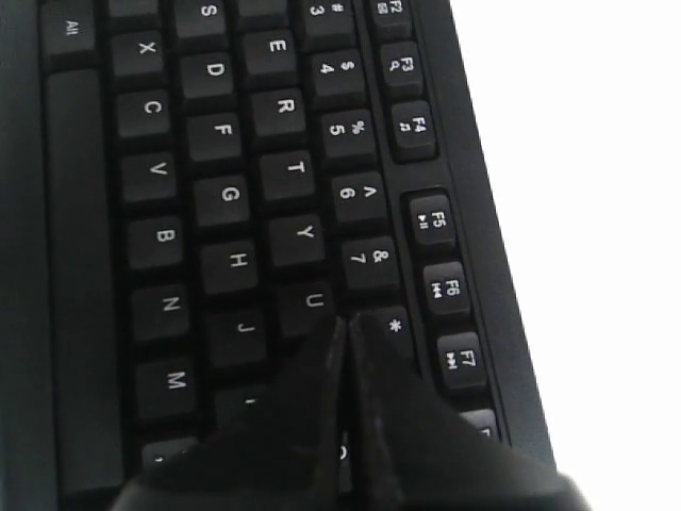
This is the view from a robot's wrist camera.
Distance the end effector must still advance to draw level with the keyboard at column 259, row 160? approximately 46 mm
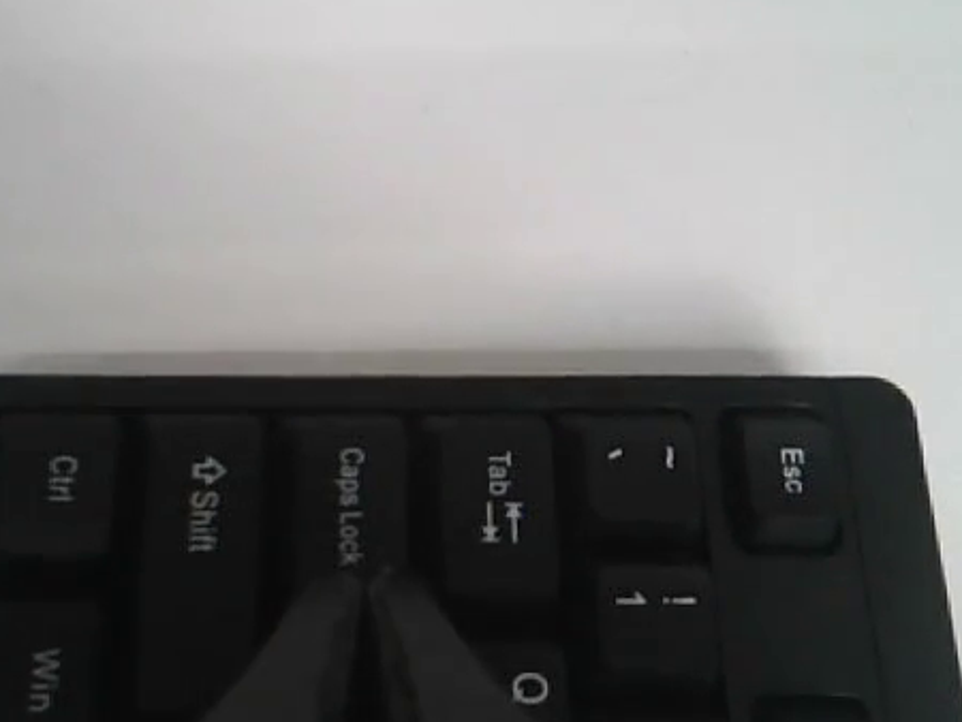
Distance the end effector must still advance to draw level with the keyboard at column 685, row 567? approximately 18 mm
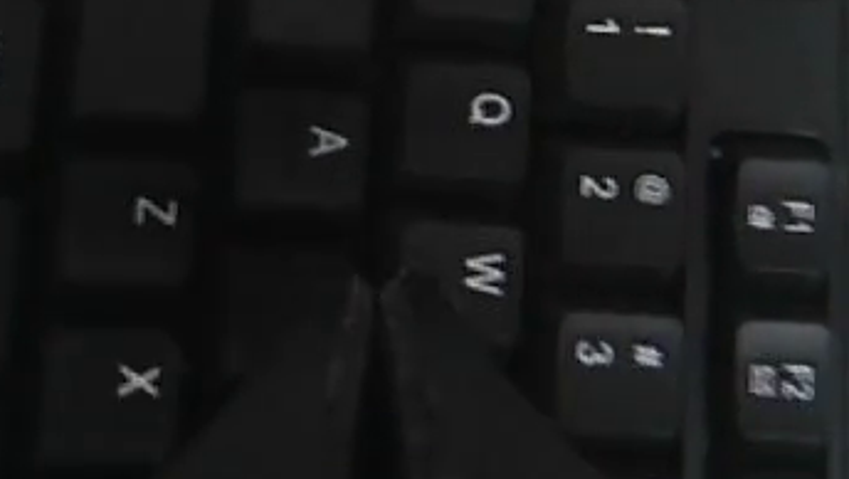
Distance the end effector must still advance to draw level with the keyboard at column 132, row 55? approximately 33 mm
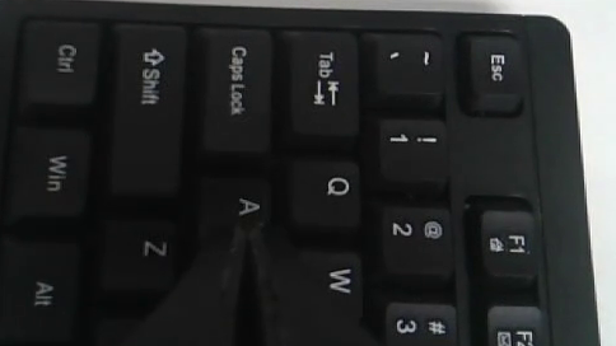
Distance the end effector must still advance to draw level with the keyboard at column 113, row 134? approximately 25 mm
